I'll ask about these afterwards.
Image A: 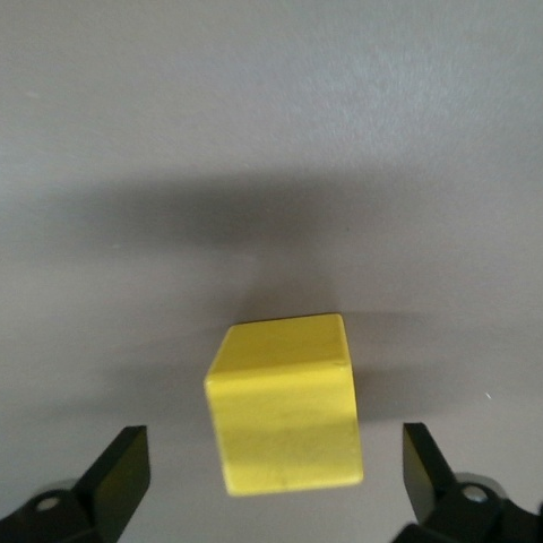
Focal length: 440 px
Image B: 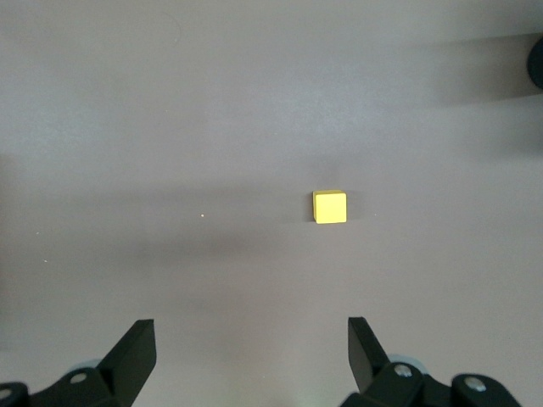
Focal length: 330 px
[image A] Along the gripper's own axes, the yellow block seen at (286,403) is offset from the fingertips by 0.4 cm right, 1.7 cm up and 1.2 cm back.
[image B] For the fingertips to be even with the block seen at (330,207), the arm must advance 37.7 cm.
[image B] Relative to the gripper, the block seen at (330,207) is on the right.
